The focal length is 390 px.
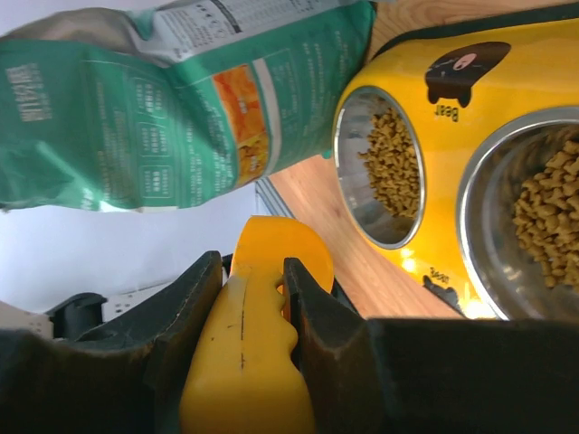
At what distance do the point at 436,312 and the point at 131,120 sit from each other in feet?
1.046

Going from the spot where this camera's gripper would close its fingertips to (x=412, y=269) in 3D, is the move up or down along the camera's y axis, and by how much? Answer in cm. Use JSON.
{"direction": "down", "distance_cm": 2.5}

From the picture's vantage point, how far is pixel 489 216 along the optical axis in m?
0.245

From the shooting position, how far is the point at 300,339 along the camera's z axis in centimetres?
8.6

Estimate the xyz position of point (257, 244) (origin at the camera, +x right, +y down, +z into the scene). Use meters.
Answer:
(-0.013, 0.011, 0.159)

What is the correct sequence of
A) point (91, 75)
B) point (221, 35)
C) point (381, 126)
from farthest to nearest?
1. point (381, 126)
2. point (221, 35)
3. point (91, 75)

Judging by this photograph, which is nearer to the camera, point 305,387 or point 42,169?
point 305,387

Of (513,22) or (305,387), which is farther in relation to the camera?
(513,22)

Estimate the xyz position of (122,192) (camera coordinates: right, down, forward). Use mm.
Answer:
(-141, -21, 319)

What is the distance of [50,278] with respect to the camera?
0.843 meters

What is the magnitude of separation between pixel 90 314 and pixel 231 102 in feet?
1.441

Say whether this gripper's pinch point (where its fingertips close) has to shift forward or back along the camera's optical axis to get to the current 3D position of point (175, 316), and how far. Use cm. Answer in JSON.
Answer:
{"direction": "back", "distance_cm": 6.4}

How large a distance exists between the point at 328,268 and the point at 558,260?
0.477 ft

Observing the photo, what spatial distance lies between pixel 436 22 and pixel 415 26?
23 millimetres

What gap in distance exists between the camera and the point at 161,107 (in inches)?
11.73

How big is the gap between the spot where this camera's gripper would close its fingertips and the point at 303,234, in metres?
0.031

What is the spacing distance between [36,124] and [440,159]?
278 millimetres

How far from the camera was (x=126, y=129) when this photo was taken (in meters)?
0.297

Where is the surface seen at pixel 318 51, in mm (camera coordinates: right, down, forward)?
(25, -143, 334)

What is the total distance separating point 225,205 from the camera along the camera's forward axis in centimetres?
92.6

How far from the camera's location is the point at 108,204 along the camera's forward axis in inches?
12.63

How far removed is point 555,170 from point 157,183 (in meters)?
0.283

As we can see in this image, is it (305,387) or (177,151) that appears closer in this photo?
(305,387)

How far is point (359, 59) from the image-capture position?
369mm

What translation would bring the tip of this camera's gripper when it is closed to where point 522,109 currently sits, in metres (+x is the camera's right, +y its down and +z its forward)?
(0.128, -0.069, 0.045)

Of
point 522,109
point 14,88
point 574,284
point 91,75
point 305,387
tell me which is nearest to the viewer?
point 305,387

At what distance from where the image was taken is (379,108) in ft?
1.157
